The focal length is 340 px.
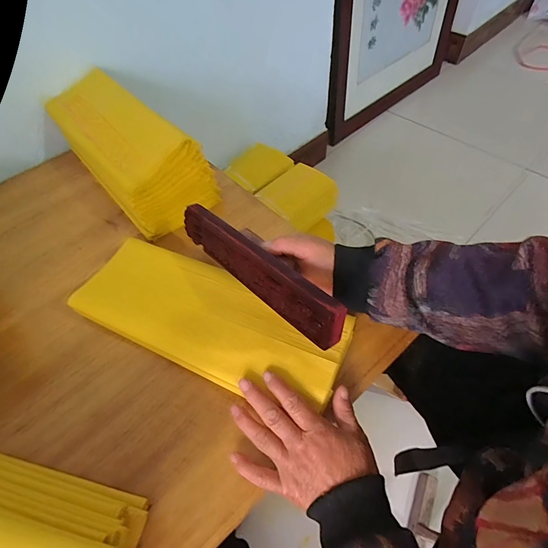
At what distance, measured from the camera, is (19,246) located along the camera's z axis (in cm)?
50.8

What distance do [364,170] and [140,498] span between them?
1.285 metres

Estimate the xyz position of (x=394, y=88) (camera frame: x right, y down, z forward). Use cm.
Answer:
(47.9, -73.9, 137.2)

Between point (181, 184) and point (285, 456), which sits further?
point (181, 184)

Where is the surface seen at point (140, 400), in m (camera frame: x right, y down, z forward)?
(-0.146, 0.139, 0.378)

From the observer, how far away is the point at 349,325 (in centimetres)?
38.1

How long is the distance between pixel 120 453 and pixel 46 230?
35.9cm

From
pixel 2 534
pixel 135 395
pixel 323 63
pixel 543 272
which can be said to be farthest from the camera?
pixel 323 63

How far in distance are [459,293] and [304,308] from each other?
0.461 ft

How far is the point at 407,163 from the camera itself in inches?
51.88

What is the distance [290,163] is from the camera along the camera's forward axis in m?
0.934

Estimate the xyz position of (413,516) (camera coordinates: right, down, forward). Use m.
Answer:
(0.265, 0.463, 0.657)

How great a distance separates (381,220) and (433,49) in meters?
0.829

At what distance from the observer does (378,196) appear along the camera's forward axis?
1.319 m

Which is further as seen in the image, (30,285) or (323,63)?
(323,63)

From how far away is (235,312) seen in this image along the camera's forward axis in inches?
15.58

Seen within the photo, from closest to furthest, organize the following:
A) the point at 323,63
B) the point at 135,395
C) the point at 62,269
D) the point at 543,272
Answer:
the point at 543,272
the point at 135,395
the point at 62,269
the point at 323,63

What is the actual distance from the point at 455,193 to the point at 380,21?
0.628 metres

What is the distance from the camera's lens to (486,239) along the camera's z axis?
1220mm

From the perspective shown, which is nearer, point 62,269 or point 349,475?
point 349,475

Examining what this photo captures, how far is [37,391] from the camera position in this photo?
0.390 m

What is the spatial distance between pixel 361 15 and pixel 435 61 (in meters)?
0.659

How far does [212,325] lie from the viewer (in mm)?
387
